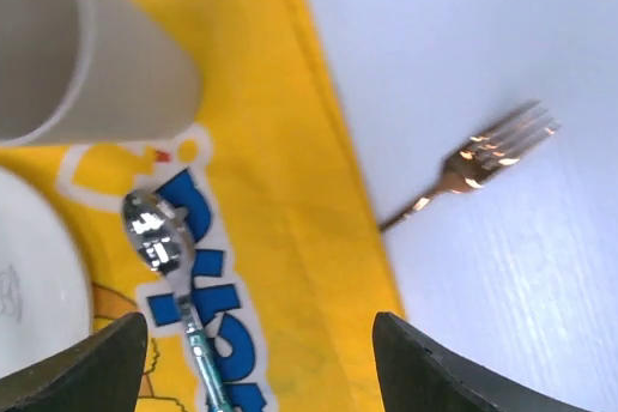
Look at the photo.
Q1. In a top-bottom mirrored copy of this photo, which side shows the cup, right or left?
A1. left

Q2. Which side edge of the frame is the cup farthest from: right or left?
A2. right

